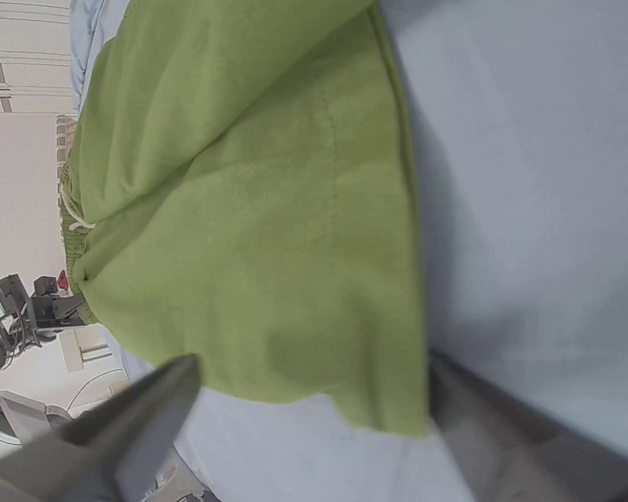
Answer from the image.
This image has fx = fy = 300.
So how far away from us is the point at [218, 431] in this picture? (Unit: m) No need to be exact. Depth: 0.20 m.
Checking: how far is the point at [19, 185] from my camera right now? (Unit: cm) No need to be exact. Roughly 190 cm from the viewpoint.
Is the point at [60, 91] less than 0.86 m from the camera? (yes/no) no
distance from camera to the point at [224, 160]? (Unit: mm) 125 mm from the camera.
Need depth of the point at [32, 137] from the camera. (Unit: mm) 1796 mm or so.
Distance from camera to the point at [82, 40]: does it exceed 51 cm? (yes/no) yes
